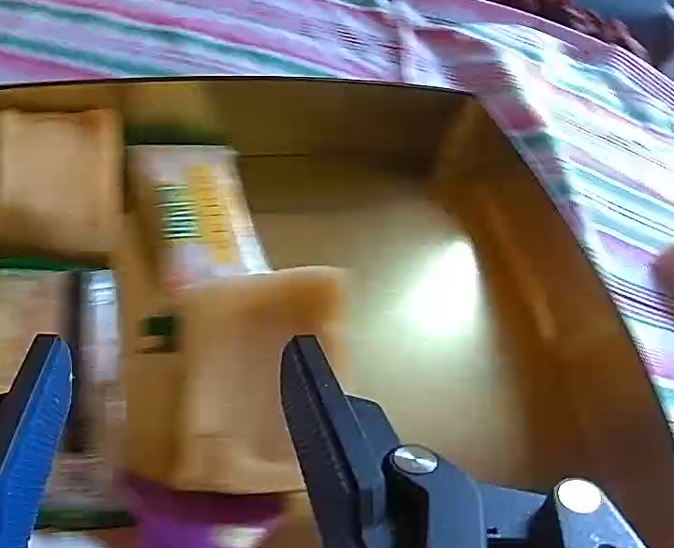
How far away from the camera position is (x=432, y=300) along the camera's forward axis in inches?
11.32

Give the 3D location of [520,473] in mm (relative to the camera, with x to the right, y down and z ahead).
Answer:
(88, 91, 245)

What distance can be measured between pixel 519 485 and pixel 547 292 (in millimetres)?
99

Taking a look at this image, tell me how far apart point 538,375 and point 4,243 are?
256mm

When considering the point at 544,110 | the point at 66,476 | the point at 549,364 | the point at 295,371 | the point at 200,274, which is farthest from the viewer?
the point at 544,110

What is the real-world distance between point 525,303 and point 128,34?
0.302m

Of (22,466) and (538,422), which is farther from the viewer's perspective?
(538,422)

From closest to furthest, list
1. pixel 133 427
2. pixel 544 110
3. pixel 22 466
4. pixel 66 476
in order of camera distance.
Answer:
pixel 22 466 → pixel 66 476 → pixel 133 427 → pixel 544 110

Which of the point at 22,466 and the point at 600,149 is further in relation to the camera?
the point at 600,149

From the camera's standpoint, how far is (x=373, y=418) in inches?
3.76

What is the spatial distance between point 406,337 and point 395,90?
0.129 m

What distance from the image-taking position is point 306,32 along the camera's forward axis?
40.4 centimetres

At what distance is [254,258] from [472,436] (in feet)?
0.418

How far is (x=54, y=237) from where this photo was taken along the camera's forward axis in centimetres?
21.0

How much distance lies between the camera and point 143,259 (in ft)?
0.800

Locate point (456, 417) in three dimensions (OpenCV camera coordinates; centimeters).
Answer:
(5.6, 6.5, 25.3)

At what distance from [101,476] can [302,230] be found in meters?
0.158

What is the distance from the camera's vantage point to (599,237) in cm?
37.3

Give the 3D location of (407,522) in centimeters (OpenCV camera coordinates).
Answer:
(1.2, 3.6, 7.8)

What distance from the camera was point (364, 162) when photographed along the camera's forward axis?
1.075 ft

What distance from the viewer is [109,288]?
0.213 metres

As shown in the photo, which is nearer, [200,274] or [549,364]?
[200,274]

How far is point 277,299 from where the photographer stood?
0.187 metres
